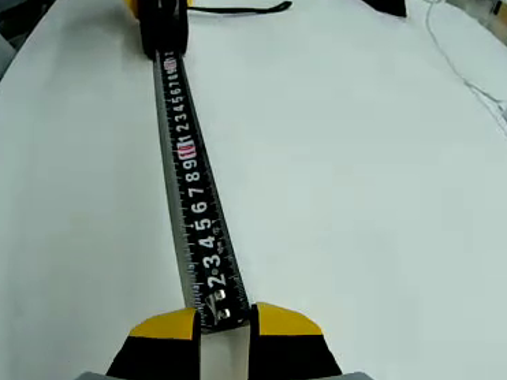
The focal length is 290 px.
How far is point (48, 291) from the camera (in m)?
0.126
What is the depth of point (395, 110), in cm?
23.0
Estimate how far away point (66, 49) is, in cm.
27.9
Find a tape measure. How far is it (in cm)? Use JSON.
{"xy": [212, 283], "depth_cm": 12.5}
